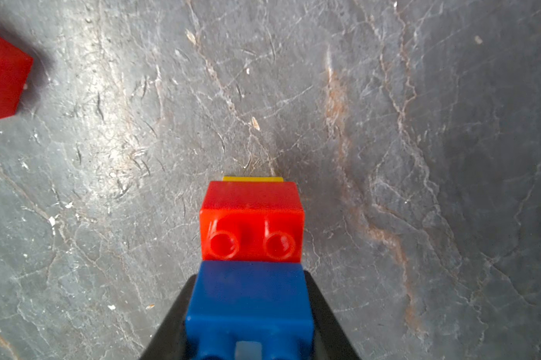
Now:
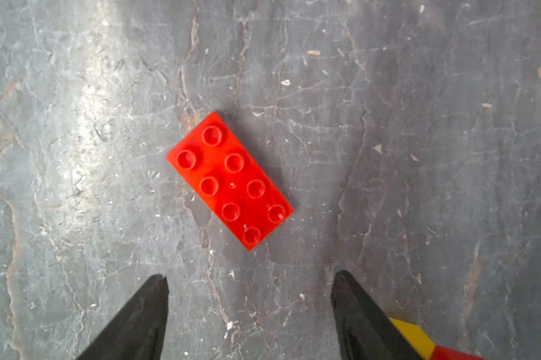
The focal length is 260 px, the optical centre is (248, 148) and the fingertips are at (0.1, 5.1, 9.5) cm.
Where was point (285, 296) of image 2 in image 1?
[94, 179]
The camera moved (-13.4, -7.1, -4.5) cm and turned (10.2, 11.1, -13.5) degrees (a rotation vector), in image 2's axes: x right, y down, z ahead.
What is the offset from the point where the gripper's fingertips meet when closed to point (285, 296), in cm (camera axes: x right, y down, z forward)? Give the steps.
Match in image 1: (94, 179)
Lens distortion: small
Without the rotation = (94, 179) rotated by (-10.2, -11.1, 13.5) degrees = (1, 185)
Parallax in x = 1 − 285 = -284 px
Pixels from centre = 1 − 248 = -247 px
Depth = (focal length × move right − pixels from centre × move ahead) ÷ parallax = (260 × (-13.4) − (-247) × (-4.5)) ÷ (-284) = (-3484 − 1111.5) ÷ (-284) = -4595.5 ÷ (-284) = 16.2 cm
Right of the camera ≈ 2.4 cm
Down from the camera ≈ 8.6 cm
Offset = (right, down, depth) − fingertips = (2.4, 8.6, 16.2) − (0.1, 5.1, 9.5) = (2.3, 3.5, 6.7) cm
If I closed now, would that point be between the fingertips? no
